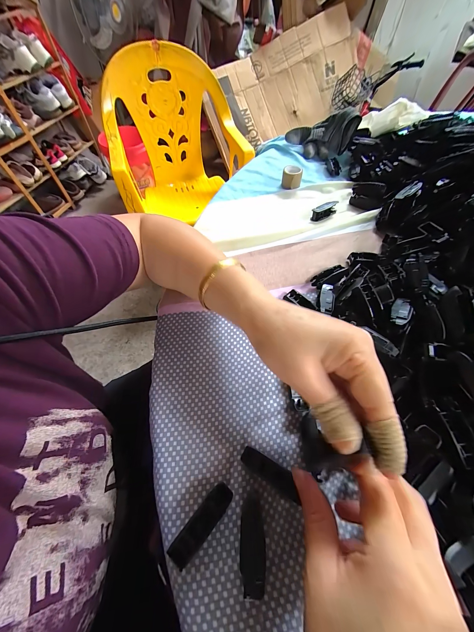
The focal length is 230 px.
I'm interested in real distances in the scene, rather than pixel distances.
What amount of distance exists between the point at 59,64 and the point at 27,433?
92.75 inches

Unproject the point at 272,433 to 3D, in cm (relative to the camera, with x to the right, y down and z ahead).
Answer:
(3.2, 10.9, 21.1)

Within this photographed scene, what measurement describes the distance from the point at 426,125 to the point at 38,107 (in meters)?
2.197

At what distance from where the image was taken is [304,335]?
142mm

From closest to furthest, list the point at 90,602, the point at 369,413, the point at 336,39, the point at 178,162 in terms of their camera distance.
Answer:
the point at 369,413 < the point at 90,602 < the point at 178,162 < the point at 336,39

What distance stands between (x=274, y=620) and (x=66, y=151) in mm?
2386

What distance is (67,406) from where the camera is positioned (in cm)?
20.0

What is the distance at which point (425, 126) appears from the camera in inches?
14.18

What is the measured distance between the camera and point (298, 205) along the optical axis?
1.307 feet

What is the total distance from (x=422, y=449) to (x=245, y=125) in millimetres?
2147

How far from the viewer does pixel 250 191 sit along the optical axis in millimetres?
408

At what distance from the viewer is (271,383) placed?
0.757 feet

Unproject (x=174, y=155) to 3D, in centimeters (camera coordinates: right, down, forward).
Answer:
(-32.3, -83.3, 119.3)

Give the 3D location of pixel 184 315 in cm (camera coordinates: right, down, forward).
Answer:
(-6.2, -0.1, 27.1)

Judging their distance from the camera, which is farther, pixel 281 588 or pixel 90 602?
pixel 90 602

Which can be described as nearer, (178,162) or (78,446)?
(78,446)

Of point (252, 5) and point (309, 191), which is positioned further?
point (252, 5)

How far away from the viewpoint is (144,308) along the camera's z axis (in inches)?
48.89

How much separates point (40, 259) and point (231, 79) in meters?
2.267

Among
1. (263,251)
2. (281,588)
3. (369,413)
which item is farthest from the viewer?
(263,251)

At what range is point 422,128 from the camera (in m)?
0.358

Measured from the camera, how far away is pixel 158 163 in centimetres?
118.9

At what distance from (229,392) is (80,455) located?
0.464 feet
